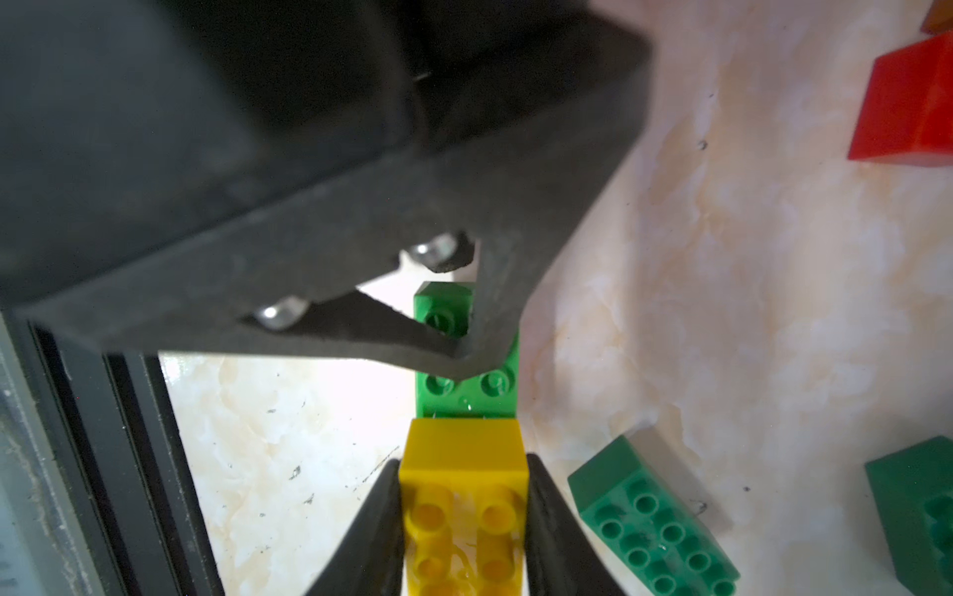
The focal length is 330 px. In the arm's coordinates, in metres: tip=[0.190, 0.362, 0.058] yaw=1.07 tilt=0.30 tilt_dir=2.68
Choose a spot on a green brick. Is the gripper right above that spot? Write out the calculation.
Green brick: at (463, 397)
Spot straight below the gripper: (469, 481)
Error right in the image ≈ -0.002 m
Error up in the image ≈ 0.021 m
Image right, in the arm's axes = (cos(yaw), sin(yaw)) = (cos(1.07), sin(1.07)) = (0.480, 0.877)
Image up, in the arm's axes = (-sin(yaw), cos(yaw)) = (-0.877, 0.480)
Move = error right × image right + error up × image up = -0.002 × (0.480, 0.877) + 0.021 × (-0.877, 0.480) = (-0.019, 0.008) m
Target = tip + move = (0.190, 0.362) + (-0.019, 0.008) = (0.171, 0.370) m
Length of the move = √((-0.019)² + 0.008²) = 0.021 m
Lined up (within 0.02 m)? 0.021 ≥ 0.02, so no
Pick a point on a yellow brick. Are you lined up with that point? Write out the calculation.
Yellow brick: at (463, 445)
Spot straight below the gripper: (469, 481)
Error right in the image ≈ -0.002 m
Error up in the image ≈ 0.014 m
Image right, in the arm's axes = (cos(yaw), sin(yaw)) = (cos(1.07), sin(1.07)) = (0.480, 0.877)
Image up, in the arm's axes = (-sin(yaw), cos(yaw)) = (-0.877, 0.480)
Move = error right × image right + error up × image up = -0.002 × (0.480, 0.877) + 0.014 × (-0.877, 0.480) = (-0.013, 0.005) m
Target = tip + move = (0.190, 0.362) + (-0.013, 0.005) = (0.177, 0.367) m
Length of the move = √((-0.013)² + 0.005²) = 0.014 m
Lined up (within 0.02 m)? 0.014 < 0.02, so yes
